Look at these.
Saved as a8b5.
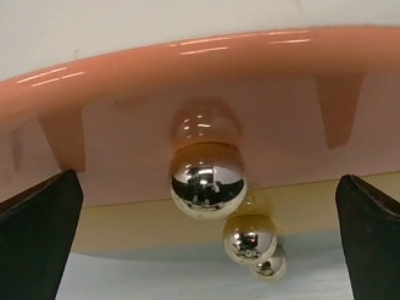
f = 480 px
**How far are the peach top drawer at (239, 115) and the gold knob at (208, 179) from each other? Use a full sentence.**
Measured point to point, the peach top drawer at (239, 115) and the gold knob at (208, 179) are 22 millimetres apart.

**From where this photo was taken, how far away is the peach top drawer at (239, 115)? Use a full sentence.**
The camera sees the peach top drawer at (239, 115) at a depth of 118 millimetres.

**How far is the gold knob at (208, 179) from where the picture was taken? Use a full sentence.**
The estimated depth of the gold knob at (208, 179) from the camera is 130 millimetres.

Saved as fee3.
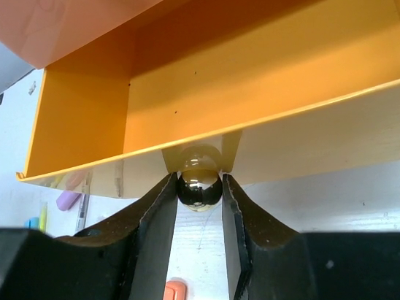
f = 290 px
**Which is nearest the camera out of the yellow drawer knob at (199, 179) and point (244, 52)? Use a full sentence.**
From the camera's viewpoint, the closer of the yellow drawer knob at (199, 179) and point (244, 52) is the yellow drawer knob at (199, 179).

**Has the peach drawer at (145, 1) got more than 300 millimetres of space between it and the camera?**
no

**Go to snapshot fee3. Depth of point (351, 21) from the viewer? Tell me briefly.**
The camera sees point (351, 21) at a depth of 161 millimetres.

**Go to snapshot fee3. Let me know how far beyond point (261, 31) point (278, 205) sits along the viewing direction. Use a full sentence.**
The depth gap between point (261, 31) and the farther point (278, 205) is 60 millimetres.

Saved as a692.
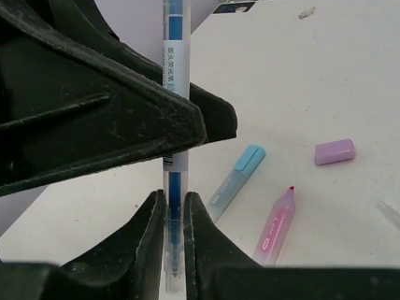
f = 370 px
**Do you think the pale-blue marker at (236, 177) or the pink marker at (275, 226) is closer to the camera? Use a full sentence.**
Of the pale-blue marker at (236, 177) and the pink marker at (275, 226), nearest the camera position is the pink marker.

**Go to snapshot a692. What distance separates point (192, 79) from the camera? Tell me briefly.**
Measured from the camera, point (192, 79) is 694 millimetres away.

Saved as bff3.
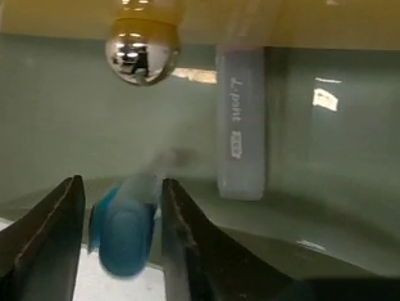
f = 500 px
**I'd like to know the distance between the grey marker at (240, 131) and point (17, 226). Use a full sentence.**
From the grey marker at (240, 131) to point (17, 226) it is 156 millimetres.

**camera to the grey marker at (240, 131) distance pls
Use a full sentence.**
The range from the camera to the grey marker at (240, 131) is 244 millimetres.

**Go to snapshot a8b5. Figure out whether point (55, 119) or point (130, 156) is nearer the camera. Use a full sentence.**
Comparing point (130, 156) and point (55, 119), the smaller distance from the camera belongs to point (55, 119).

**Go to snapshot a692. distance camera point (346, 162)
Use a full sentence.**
Relative to the camera, point (346, 162) sits at a depth of 406 millimetres.

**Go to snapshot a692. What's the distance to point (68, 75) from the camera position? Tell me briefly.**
The depth of point (68, 75) is 128 millimetres.

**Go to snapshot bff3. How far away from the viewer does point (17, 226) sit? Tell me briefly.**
Point (17, 226) appears at a camera distance of 101 millimetres.

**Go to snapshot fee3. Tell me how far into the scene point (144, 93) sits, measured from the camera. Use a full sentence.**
The estimated depth of point (144, 93) from the camera is 248 millimetres.

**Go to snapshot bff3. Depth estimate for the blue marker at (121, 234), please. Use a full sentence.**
The depth at the blue marker at (121, 234) is 125 millimetres.

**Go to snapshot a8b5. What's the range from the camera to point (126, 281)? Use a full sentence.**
The estimated depth of point (126, 281) from the camera is 348 millimetres.

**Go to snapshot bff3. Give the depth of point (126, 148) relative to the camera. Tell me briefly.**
In camera coordinates, point (126, 148) has a depth of 277 millimetres.

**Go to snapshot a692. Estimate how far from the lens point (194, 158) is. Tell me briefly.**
Point (194, 158) appears at a camera distance of 537 millimetres.

